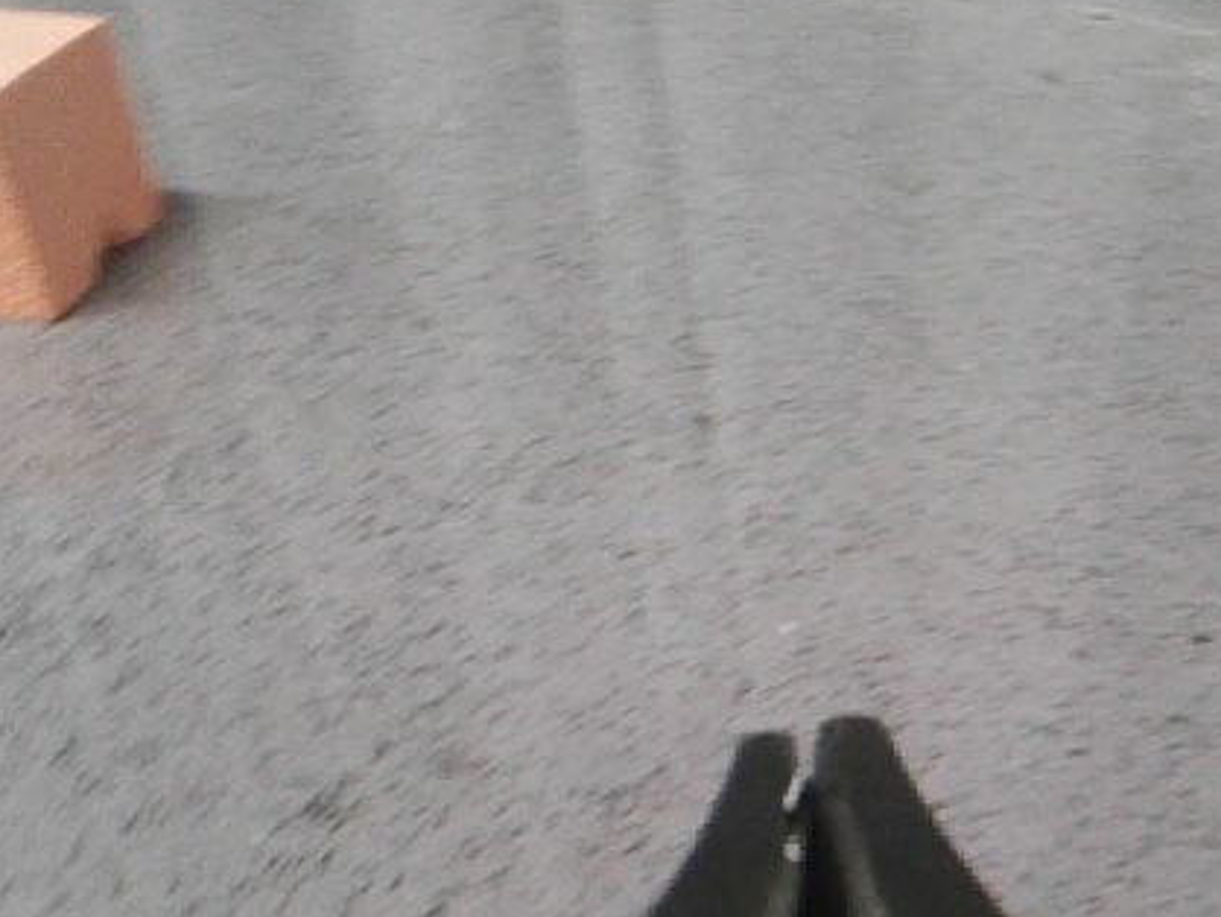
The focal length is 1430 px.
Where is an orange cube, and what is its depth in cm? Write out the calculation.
Pixel: (7, 165)
Edges: (21, 10), (21, 319)
Size in the image = 319 - 10 = 309 px
True size ≈ 8.1 cm
Depth = focal length * true size / size in the image = 1430 * 8.1 / 309 = 37.5 cm
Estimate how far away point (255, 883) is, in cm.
23.3
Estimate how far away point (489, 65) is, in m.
0.523
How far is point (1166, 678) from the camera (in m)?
0.279
